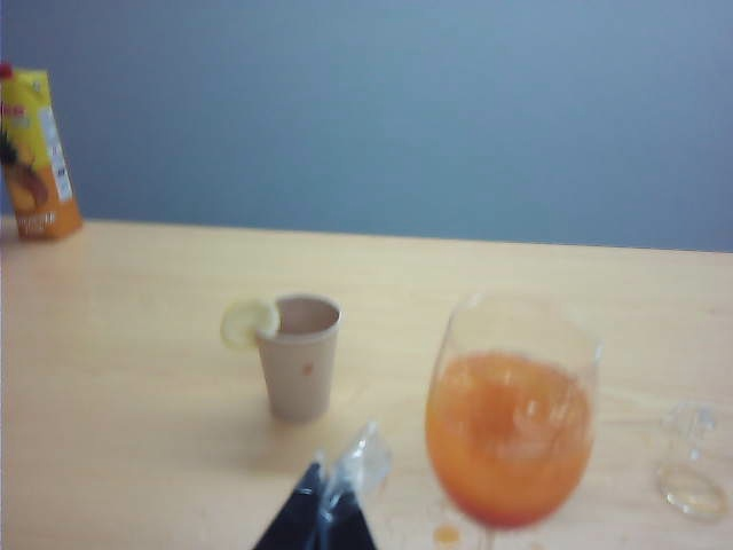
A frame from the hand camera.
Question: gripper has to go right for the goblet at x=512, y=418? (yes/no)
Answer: Yes

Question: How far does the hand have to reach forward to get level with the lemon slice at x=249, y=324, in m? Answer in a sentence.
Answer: Depth-wise, along the approach, the lemon slice at x=249, y=324 lies in front of the fingers by 0.279 m.

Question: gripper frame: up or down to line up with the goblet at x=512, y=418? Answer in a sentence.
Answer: To aim directly at the goblet at x=512, y=418, the end effector must shift, in its own frame, down.

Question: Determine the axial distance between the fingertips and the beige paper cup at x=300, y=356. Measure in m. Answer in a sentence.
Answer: The approach-axis offset between the TCP and the beige paper cup at x=300, y=356 is 0.267 m.

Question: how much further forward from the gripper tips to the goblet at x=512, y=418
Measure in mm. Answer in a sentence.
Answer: Along the tool axis, the goblet at x=512, y=418 sits beyond the tool tip by 105 mm.

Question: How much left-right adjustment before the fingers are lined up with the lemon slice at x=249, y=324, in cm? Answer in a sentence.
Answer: To be in line with the lemon slice at x=249, y=324, the fingertips should slide 9.5 cm left.

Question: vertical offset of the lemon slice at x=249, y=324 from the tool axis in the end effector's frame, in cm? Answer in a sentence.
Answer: The TCP, moving up or down in gripper coordinates to center on the lemon slice at x=249, y=324, needs to go 15.6 cm down.

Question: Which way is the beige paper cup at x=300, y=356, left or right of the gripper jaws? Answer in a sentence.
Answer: To line up with the beige paper cup at x=300, y=356, the gripper must shift left.

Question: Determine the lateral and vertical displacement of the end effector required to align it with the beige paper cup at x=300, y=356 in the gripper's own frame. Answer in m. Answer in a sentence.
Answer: Aligning the claw with the beige paper cup at x=300, y=356 in the gripper's own frame takes 0.054 m left and 0.179 m down.

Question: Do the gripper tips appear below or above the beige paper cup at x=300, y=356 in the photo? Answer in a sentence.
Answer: In the photo, the gripper tips are below the beige paper cup at x=300, y=356.

